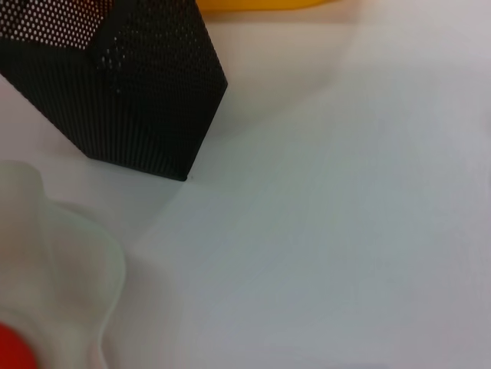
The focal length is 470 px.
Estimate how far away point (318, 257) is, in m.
0.23
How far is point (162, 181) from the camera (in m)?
0.28
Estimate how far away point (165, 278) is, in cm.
24.8
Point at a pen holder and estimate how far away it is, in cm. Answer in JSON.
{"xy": [116, 85], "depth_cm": 19.3}
